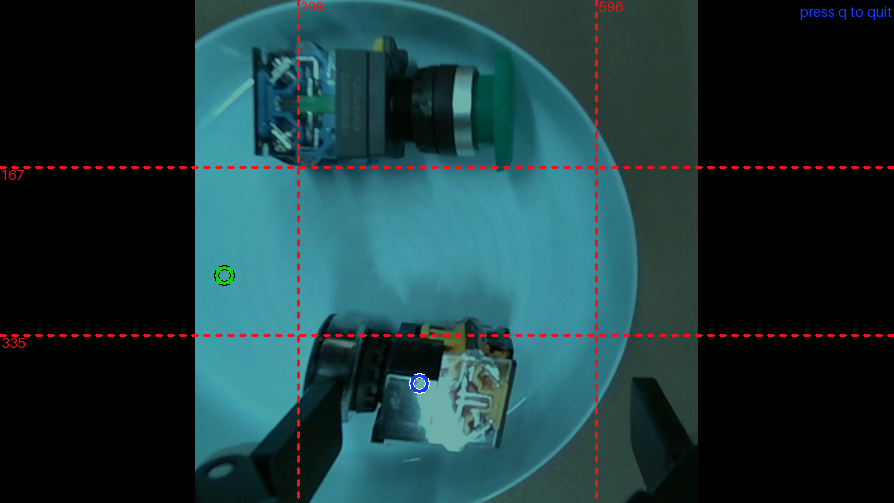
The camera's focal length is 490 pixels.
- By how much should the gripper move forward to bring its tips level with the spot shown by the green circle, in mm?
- 17 mm.
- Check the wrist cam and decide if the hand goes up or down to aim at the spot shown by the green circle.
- Up.
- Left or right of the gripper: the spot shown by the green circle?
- Left.
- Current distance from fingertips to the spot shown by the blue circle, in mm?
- 23 mm.
